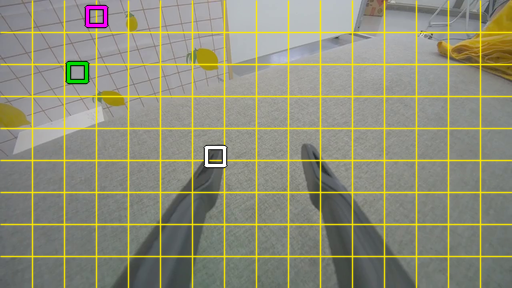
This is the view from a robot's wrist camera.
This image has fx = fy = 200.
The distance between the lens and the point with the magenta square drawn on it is 48 cm.
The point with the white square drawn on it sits 10 cm from the camera.
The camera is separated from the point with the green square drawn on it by 52 cm.
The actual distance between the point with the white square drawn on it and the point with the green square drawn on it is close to 66 cm.
